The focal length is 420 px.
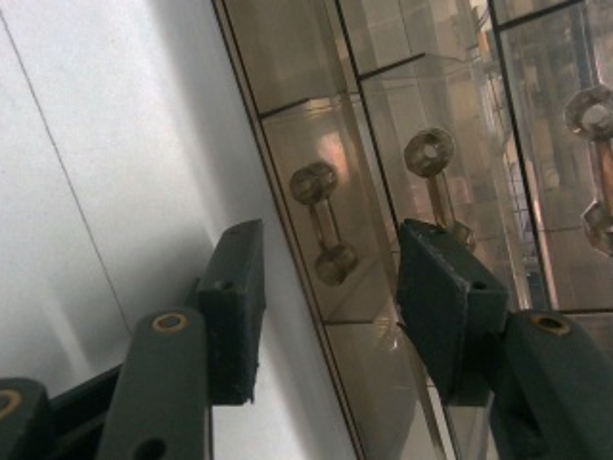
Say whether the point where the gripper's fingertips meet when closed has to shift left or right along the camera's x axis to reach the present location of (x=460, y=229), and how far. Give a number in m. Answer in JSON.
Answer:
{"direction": "right", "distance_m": 0.035}

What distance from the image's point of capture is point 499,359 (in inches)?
2.70

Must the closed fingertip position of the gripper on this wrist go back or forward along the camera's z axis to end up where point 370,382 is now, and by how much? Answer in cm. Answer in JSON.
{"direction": "forward", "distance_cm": 3.1}

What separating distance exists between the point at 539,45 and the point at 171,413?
3.93 inches

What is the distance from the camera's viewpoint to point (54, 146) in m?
0.078

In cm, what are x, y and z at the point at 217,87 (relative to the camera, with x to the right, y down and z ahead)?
(-2.6, -4.1, 11.9)

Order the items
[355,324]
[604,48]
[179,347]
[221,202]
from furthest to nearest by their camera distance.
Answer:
1. [355,324]
2. [221,202]
3. [604,48]
4. [179,347]

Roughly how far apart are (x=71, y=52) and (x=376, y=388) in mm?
130

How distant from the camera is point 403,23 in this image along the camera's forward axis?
102mm

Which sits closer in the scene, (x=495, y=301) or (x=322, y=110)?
(x=495, y=301)

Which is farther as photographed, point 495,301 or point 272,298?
point 272,298

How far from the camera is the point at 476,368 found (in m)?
0.073

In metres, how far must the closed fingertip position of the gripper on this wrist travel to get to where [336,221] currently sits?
0.016

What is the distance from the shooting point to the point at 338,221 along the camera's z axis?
12.6cm

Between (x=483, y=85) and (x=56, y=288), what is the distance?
0.329 feet

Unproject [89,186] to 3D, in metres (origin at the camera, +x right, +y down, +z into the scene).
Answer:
(-0.044, -0.009, 0.083)

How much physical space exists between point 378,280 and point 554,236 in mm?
48

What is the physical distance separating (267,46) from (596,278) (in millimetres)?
105

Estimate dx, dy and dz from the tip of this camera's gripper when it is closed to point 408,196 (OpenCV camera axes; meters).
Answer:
(0.022, -0.015, 0.000)

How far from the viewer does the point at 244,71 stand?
126mm

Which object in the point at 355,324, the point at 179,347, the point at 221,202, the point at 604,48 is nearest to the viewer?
the point at 179,347

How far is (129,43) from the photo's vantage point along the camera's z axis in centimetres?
9.6

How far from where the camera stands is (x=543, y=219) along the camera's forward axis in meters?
0.100

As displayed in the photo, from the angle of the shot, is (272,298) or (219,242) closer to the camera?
(219,242)

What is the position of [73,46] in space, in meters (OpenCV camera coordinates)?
(-0.048, -0.038, 0.084)

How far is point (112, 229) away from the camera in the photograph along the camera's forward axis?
0.086 m
